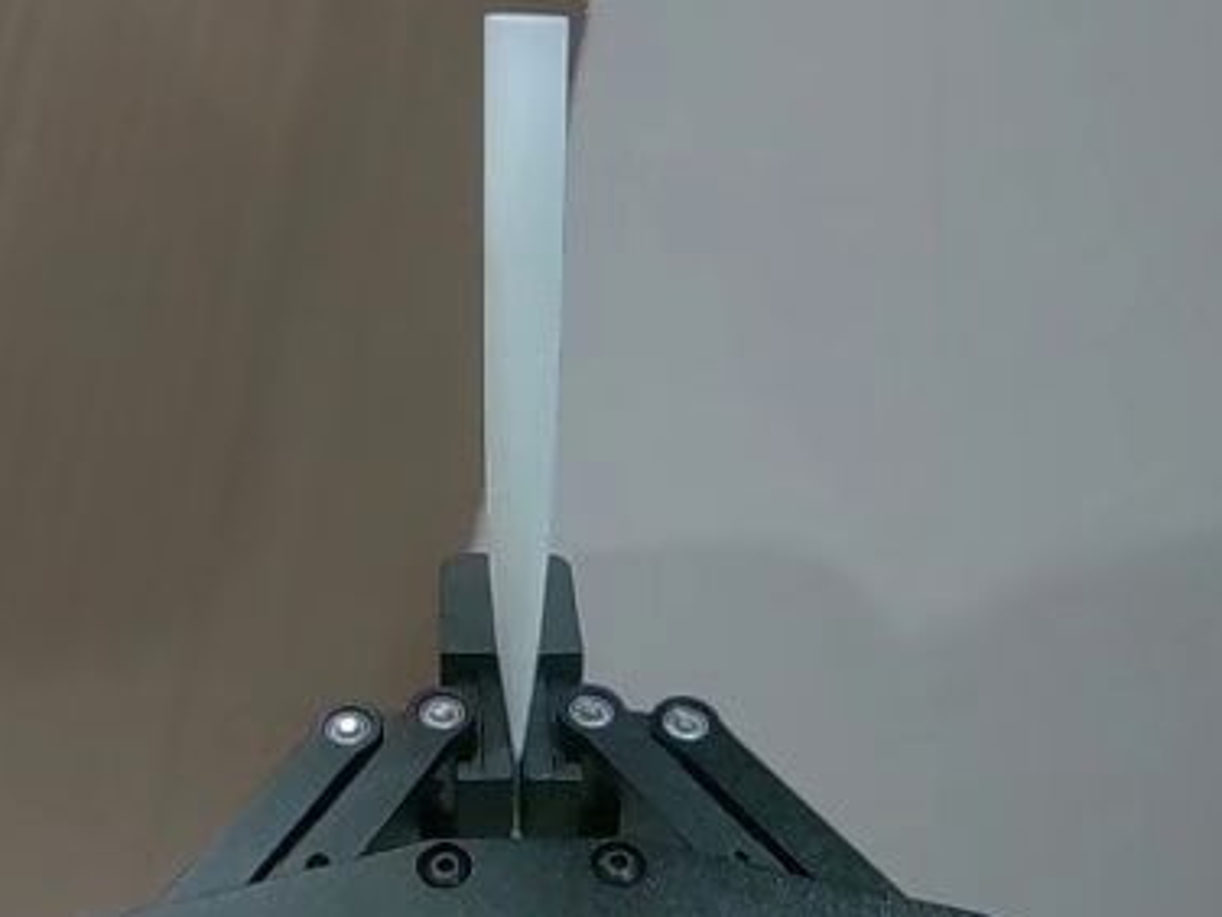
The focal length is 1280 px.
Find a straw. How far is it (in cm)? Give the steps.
Pixel: (524, 343)
Edges: (520, 759), (529, 14)
Apparent span = √((529 - 520)² + (759 - 14)²) = 745 px
Physical span ≈ 8.8 cm
Distance = focal length · physical span / apparent span = 1280 · 8.8 / 745 = 15.1 cm
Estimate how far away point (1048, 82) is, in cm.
57.2
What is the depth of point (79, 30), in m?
0.423
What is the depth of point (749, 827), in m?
0.143
